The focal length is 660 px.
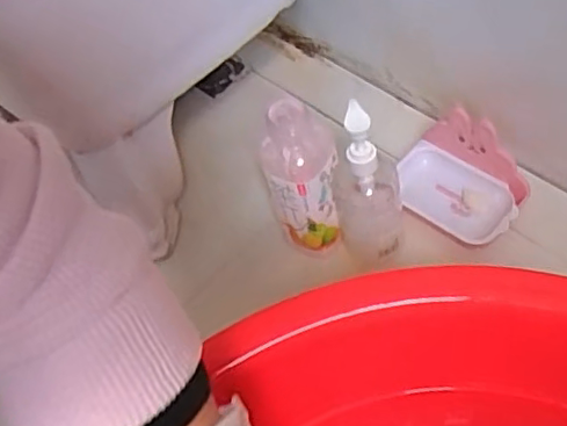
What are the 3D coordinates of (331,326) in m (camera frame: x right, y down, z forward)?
(0.033, 0.072, 0.442)

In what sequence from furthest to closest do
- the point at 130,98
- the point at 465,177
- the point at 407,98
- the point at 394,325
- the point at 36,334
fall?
the point at 407,98
the point at 465,177
the point at 130,98
the point at 394,325
the point at 36,334

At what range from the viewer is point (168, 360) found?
0.313 meters

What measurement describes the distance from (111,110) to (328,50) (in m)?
0.341

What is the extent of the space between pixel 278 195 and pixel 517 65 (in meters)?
0.274

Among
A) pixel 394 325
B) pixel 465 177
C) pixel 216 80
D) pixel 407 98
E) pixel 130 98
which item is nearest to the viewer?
pixel 394 325

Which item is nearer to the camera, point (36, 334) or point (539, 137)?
point (36, 334)

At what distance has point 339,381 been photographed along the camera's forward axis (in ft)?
1.519

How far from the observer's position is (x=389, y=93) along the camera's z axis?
0.833m

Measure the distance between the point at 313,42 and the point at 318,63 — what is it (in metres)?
0.030

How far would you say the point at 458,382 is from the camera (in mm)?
475

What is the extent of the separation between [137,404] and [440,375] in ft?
0.800

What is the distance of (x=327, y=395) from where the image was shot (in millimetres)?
469

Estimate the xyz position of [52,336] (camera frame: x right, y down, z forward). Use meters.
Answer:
(-0.089, 0.047, 0.289)

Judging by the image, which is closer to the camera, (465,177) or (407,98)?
(465,177)

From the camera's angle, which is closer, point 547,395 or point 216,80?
point 547,395

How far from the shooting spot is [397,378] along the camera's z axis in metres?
0.478

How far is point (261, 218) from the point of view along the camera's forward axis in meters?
0.820

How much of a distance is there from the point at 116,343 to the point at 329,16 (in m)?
0.610

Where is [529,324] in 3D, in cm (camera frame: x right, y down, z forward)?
(16.2, 7.3, 42.6)

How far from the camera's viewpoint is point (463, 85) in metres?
0.716

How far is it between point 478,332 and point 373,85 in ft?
1.550

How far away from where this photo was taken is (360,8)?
2.511ft
